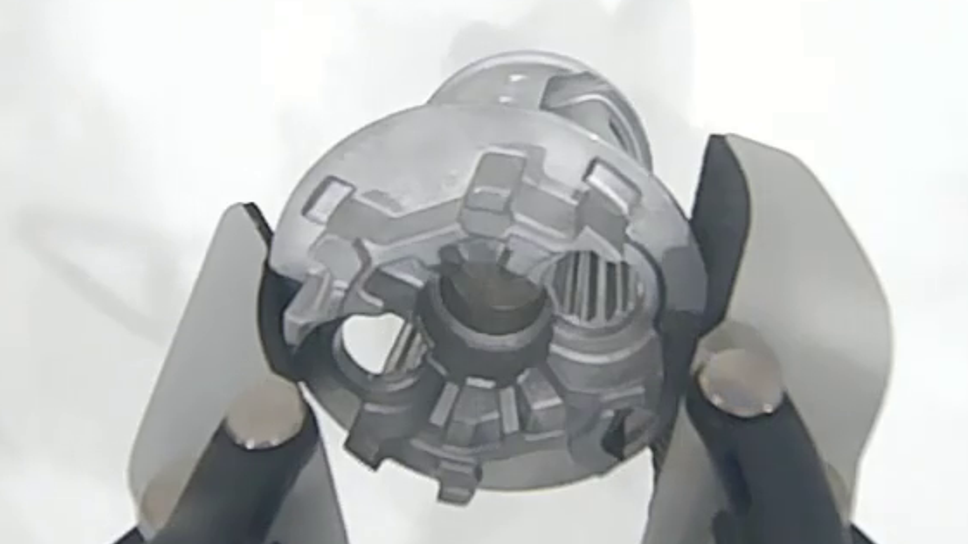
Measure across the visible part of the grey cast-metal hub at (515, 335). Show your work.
Physical span ≈ 5.2 cm
Endpoints: (403, 111), (586, 477)
Span in pixels = √((586 - 403)² + (477 - 111)²) = 409 px
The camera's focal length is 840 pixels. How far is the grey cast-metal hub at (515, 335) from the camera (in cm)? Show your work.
Depth = focal length × physical span / span in pixels = 840 × 5.2 / 409 = 10.7 cm
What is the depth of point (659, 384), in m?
0.10
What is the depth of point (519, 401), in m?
0.11
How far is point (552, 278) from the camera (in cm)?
10.6
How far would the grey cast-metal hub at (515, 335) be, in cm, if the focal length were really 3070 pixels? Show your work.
Depth = focal length × physical span / span in pixels = 3070 × 5.2 / 409 = 39.0 cm
